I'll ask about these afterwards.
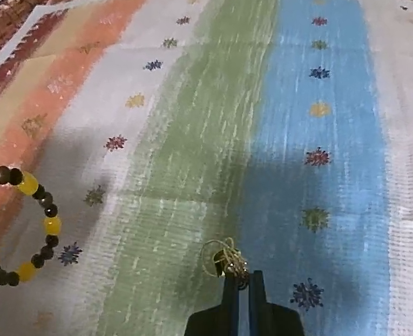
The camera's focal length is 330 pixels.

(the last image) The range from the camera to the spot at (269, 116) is 12.2 in.
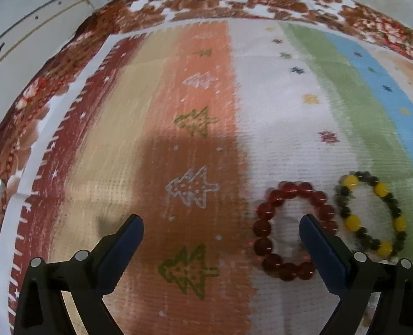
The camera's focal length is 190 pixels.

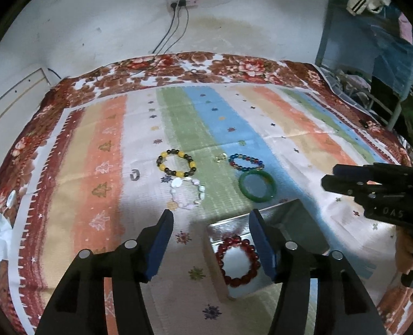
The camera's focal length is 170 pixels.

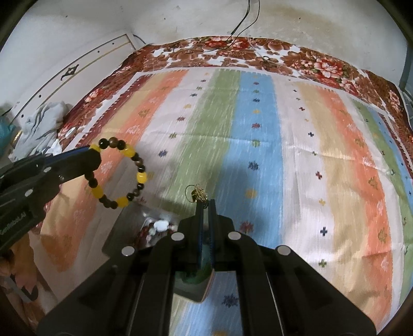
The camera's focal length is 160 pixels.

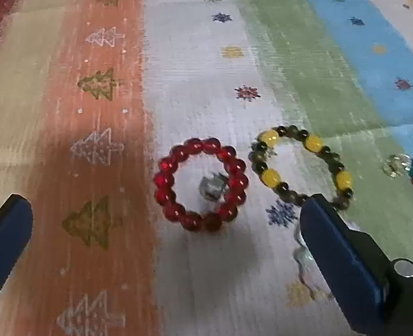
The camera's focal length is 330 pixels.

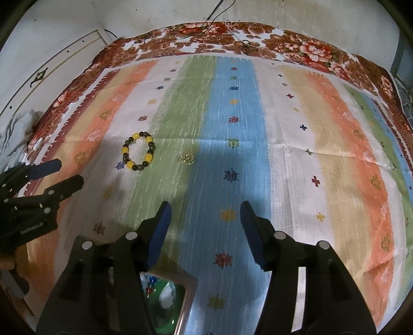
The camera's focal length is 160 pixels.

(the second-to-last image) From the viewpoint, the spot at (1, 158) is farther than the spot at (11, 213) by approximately 5.7 in.
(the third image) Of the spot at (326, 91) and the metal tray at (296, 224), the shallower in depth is the metal tray at (296, 224).
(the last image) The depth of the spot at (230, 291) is 5.7 in.
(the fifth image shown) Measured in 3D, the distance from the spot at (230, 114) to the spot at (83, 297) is 7.3 in.
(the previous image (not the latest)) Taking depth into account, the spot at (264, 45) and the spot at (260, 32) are 0.9 in apart.
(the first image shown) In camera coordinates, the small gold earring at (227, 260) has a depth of 4.9 in.
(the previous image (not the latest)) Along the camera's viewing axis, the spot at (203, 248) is 8.5 in out.
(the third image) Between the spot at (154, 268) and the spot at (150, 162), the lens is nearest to the spot at (154, 268).
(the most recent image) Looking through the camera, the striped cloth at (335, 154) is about 9.2 in away.
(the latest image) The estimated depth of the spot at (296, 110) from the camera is 11.7 in.
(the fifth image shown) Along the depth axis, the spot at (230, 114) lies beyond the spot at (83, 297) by 3.7 in.
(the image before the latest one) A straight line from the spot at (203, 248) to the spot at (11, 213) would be 5.7 in long.
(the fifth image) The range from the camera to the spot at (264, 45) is 13.1 in.
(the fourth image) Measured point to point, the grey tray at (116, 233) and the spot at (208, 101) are 15.8 in apart.
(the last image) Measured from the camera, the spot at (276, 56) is 19.0 in away.
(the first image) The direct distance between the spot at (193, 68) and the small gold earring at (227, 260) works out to 11.4 in.
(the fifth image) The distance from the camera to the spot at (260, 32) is 13.6 in.
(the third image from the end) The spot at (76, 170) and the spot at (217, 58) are 31.4 in apart.
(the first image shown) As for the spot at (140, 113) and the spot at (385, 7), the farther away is the spot at (385, 7).
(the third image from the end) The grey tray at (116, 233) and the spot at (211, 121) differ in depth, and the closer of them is the grey tray at (116, 233).
